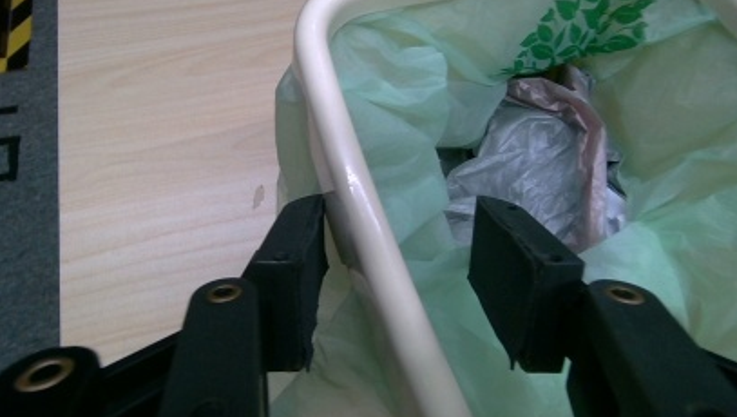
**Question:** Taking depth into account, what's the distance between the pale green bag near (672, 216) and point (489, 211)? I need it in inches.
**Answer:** 4.6 inches

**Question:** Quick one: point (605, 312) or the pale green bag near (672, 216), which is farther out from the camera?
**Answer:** the pale green bag near (672, 216)

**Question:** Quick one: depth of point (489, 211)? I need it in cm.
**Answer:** 8.9 centimeters

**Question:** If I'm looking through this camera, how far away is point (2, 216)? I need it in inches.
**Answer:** 32.8 inches

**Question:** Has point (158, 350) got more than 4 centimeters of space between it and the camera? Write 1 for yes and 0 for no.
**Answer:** 1

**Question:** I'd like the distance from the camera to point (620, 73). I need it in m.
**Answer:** 0.173 meters

